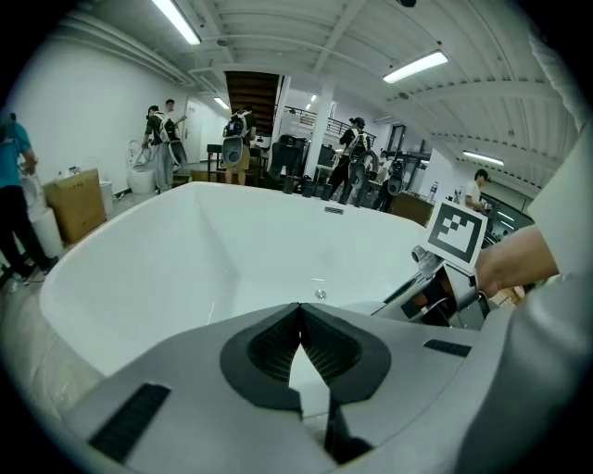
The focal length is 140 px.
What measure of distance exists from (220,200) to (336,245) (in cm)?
63.9

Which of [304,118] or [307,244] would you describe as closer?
[307,244]

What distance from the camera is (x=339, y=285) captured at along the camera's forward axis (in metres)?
0.802

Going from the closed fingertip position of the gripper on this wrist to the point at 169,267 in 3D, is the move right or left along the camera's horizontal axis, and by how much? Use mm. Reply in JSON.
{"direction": "left", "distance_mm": 422}

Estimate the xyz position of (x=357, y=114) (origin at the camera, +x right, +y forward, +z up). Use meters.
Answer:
(3.279, 5.948, 6.768)

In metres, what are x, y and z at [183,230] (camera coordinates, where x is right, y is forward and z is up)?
(-0.437, 0.449, 0.019)

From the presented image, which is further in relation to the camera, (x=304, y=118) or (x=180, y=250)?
(x=304, y=118)

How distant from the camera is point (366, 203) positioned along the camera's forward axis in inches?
126.06

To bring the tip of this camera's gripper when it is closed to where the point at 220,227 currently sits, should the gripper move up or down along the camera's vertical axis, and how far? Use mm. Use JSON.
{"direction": "up", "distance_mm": 95}

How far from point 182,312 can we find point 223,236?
38.5 cm

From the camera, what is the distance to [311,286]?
75.9cm

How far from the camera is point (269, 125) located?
304.4 centimetres

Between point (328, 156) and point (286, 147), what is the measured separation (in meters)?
1.360

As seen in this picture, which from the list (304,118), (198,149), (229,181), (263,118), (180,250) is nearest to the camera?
(180,250)

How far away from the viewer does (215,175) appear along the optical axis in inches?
96.20

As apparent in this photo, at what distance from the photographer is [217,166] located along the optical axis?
246.1cm

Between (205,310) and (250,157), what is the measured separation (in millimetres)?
2653

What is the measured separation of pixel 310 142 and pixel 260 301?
3047 mm

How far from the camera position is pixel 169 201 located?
38.2 centimetres

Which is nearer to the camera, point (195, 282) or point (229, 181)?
point (195, 282)

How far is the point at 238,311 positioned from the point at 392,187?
3.232 meters

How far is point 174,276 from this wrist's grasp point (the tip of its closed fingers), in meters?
0.491

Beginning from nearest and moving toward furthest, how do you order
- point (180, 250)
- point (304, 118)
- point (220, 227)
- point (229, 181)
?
point (180, 250)
point (220, 227)
point (229, 181)
point (304, 118)

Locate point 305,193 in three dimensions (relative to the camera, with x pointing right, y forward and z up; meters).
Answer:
(0.035, 0.662, 0.205)

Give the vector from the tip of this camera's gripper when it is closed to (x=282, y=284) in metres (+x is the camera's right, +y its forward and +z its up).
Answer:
(-0.093, 0.613, -0.208)

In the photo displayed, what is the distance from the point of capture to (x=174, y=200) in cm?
41.1

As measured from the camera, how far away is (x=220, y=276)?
0.596 metres
